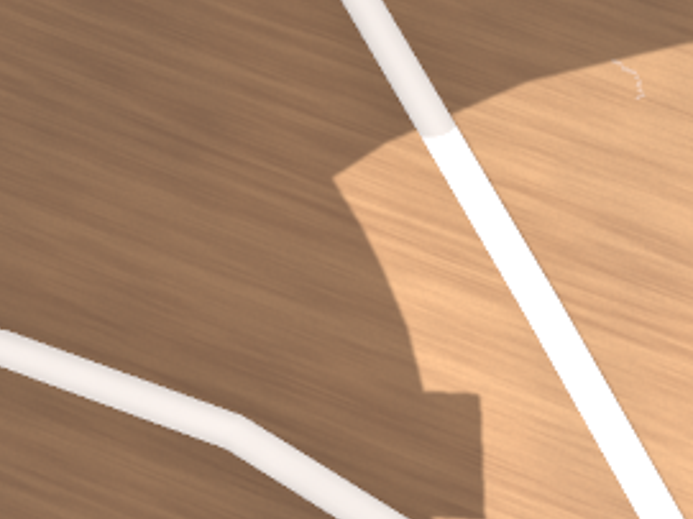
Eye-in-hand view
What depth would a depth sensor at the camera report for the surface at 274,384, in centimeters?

19.2

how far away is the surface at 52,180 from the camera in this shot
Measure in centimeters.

20.2

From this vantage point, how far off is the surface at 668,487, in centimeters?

18.4

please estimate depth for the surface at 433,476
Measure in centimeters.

18.7

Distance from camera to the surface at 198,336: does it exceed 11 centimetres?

Yes.

